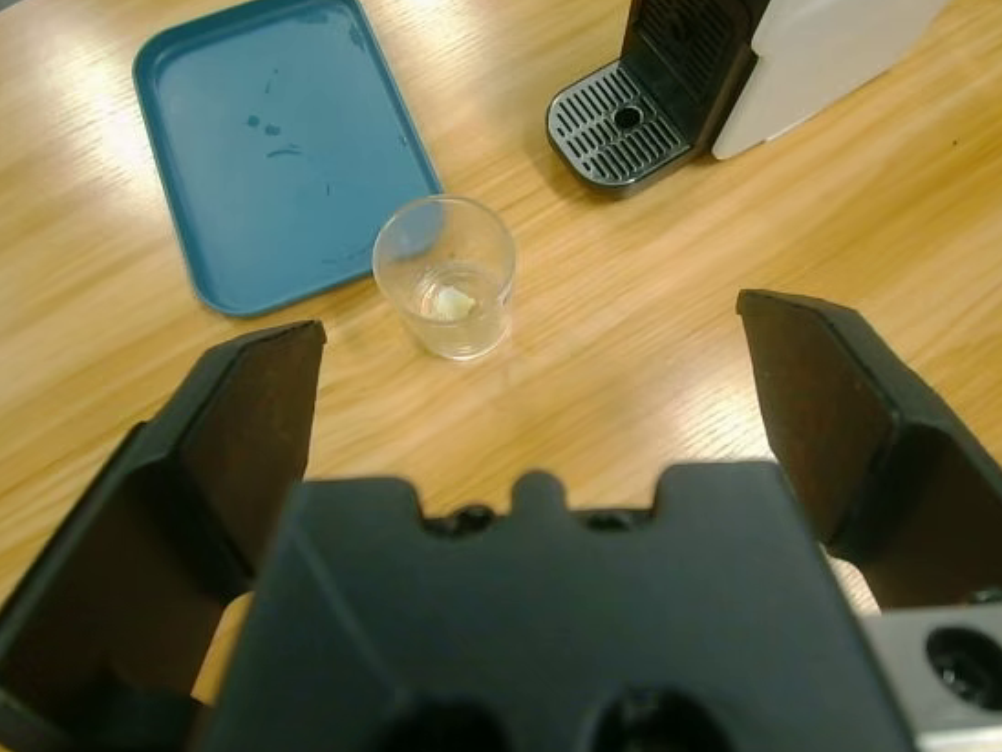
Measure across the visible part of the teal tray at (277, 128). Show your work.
Real span ≈ 17.3 cm
Edges: (165, 189), (404, 102)
Span in pixels = √((404 − 165)² + (189 − 102)²) = 254 px
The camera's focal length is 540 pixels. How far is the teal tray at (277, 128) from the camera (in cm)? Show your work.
Depth = focal length × real span ÷ span in pixels = 540 × 17.3 ÷ 254 = 36.8 cm
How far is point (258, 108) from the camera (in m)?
0.388
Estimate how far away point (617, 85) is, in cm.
37.0
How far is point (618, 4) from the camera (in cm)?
41.8
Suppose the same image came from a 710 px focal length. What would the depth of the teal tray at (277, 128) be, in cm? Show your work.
Depth = focal length × real span ÷ span in pixels = 710 × 17.3 ÷ 254 = 48.4 cm
